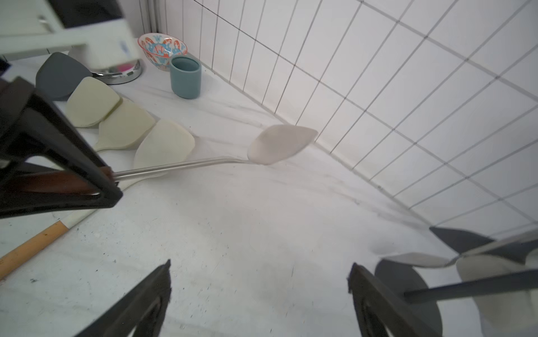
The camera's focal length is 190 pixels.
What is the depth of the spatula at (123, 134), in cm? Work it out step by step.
True size ≈ 7.6 cm
Edges: (106, 117), (134, 144)
Size in pixels = √((134 - 106)² + (144 - 117)²) = 39 px
Depth = focal length · true size / size in pixels = 190 · 7.6 / 39 = 37.0 cm
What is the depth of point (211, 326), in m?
0.26
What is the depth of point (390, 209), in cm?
48.9
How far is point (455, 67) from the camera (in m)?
0.35
